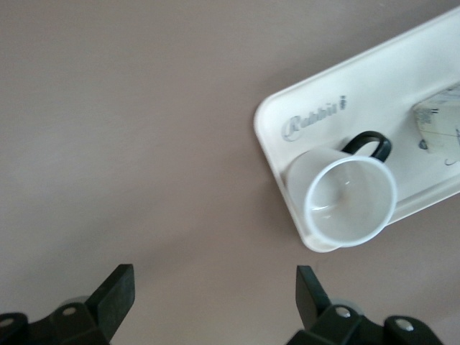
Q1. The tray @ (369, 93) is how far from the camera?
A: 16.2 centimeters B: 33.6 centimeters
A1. B

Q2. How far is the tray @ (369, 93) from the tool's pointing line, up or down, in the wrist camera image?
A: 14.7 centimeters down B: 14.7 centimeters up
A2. B

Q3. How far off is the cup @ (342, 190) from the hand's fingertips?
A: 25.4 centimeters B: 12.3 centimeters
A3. A

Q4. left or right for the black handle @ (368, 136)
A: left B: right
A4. B

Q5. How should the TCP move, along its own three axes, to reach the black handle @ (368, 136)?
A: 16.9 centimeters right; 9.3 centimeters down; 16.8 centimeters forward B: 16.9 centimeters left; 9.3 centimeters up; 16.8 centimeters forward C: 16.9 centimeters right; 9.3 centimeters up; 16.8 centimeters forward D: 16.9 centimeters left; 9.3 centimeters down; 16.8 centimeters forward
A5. C

